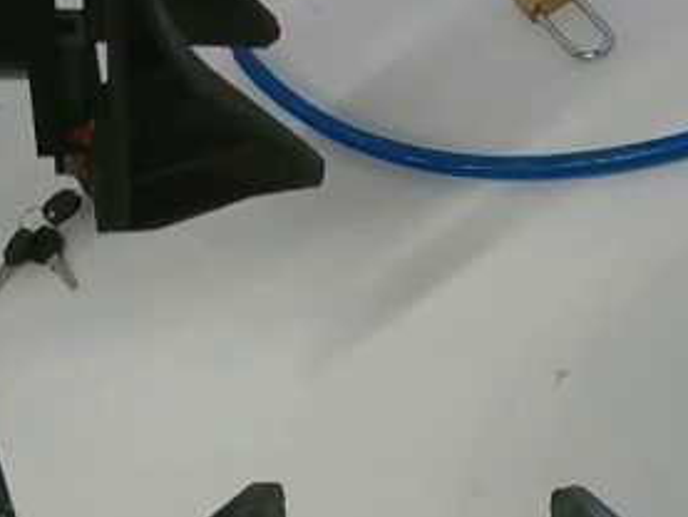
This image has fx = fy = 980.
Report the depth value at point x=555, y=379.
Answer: Roughly 42 centimetres
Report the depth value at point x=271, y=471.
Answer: Roughly 45 centimetres
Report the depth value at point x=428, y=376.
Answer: Roughly 44 centimetres
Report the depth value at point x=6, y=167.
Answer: Roughly 66 centimetres
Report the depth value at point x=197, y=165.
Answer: Roughly 35 centimetres
